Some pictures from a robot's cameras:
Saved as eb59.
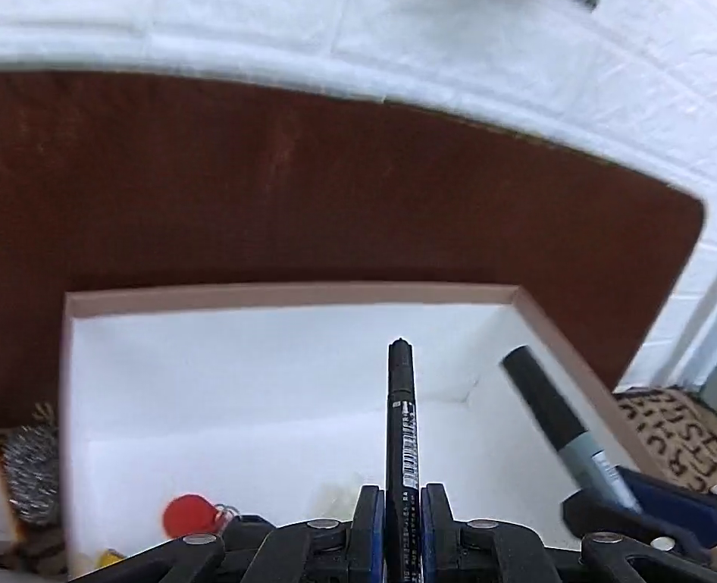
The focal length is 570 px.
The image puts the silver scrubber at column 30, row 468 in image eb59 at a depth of 27.5 centimeters.
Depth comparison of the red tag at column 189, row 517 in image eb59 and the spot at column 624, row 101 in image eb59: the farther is the spot at column 624, row 101 in image eb59.
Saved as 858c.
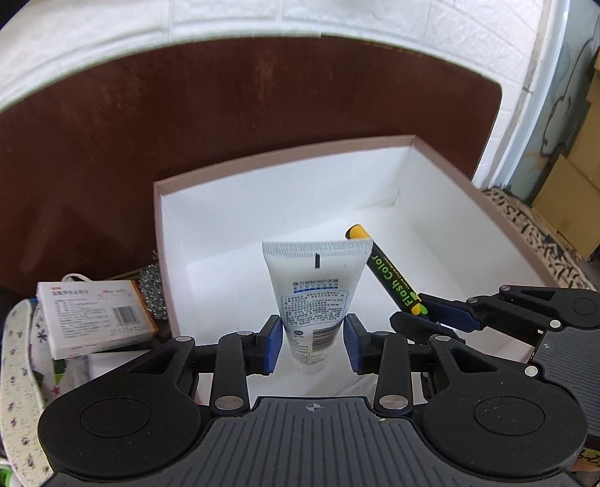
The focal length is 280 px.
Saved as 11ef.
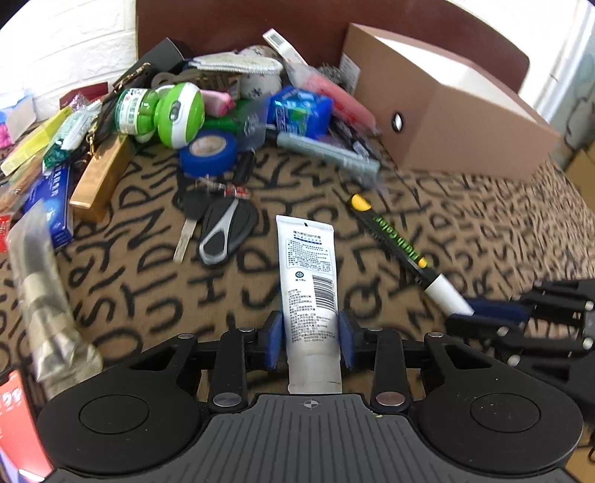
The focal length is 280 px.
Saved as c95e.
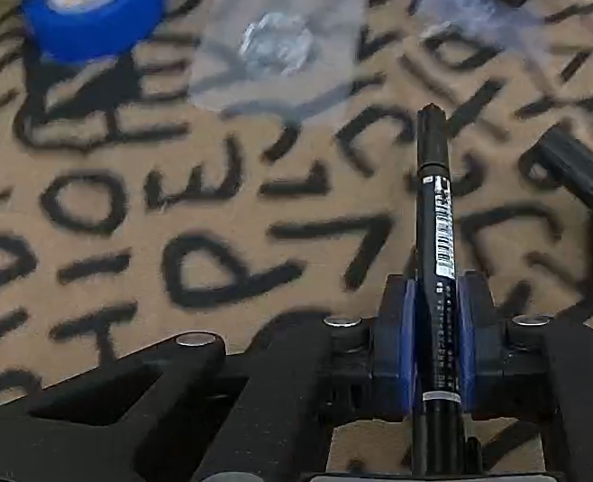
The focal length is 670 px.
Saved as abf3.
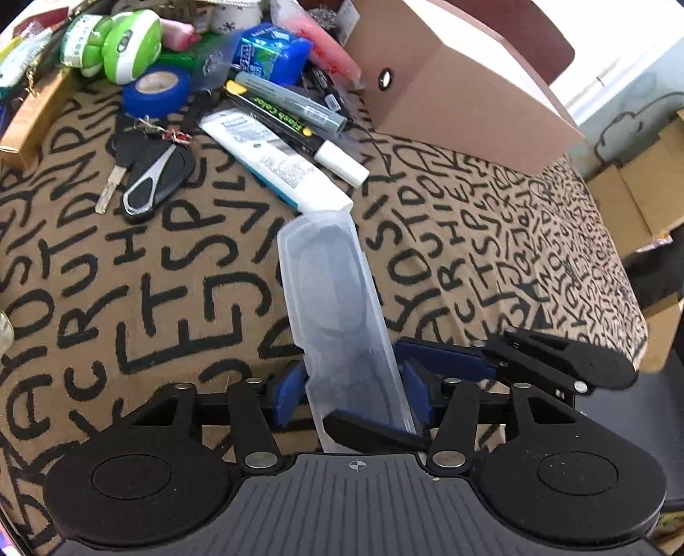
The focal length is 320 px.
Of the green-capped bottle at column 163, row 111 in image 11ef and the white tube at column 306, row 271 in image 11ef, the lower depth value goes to the white tube.
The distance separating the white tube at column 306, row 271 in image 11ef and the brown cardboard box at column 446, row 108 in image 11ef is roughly 22.8 centimeters.
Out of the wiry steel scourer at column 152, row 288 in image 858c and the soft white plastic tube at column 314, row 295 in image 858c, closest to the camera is the soft white plastic tube.
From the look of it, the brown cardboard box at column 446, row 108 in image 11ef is 23.3 centimeters from the camera.
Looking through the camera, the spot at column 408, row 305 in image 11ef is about 19.1 centimeters away.
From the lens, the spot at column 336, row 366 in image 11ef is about 13.4 centimeters away.
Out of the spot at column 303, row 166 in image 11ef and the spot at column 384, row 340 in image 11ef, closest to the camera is the spot at column 384, row 340 in image 11ef.
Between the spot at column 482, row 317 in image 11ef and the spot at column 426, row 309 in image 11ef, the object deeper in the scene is the spot at column 426, row 309 in image 11ef.
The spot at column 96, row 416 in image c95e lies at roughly 8.8 centimeters from the camera.
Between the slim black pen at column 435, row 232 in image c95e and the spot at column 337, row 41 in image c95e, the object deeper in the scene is the spot at column 337, row 41 in image c95e.
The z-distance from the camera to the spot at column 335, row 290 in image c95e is 19.0 centimeters.
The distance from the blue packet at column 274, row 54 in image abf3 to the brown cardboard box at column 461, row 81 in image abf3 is 16.6 centimeters.
